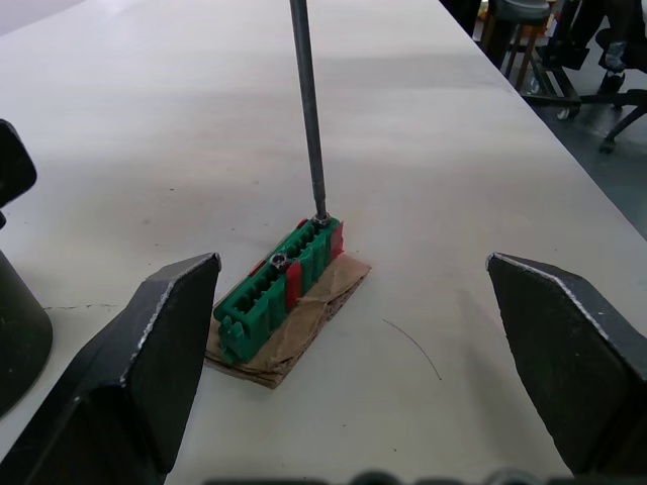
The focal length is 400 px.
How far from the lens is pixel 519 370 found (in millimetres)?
90

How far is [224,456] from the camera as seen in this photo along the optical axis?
0.253 feet

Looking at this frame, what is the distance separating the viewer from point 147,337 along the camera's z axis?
6.7 cm

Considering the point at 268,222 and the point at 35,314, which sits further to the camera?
the point at 268,222

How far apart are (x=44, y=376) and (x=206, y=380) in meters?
0.038

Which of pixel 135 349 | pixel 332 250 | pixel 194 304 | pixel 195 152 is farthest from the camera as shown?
pixel 195 152

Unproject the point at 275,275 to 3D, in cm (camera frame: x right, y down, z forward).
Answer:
(-1.2, 0.9, 10.4)

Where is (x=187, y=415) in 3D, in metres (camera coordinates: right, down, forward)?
(-0.027, 0.036, 0.081)

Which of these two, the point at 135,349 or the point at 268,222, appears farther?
the point at 268,222

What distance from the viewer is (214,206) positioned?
14.2 centimetres

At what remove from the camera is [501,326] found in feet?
0.336

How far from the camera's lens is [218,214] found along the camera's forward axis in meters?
0.138

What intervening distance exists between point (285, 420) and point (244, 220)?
0.231 feet

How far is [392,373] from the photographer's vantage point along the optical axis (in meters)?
0.094

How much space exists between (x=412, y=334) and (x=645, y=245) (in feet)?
0.271

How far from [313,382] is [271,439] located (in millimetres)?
16

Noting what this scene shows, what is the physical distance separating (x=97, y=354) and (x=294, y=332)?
50 millimetres

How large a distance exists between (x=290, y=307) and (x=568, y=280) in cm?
6.4

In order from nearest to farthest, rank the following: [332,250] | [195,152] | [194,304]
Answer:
[194,304], [332,250], [195,152]

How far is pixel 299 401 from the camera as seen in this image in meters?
0.087

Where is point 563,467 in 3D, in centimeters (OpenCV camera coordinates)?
(4.7, 4.5, 7.7)

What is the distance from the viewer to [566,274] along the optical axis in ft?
0.248
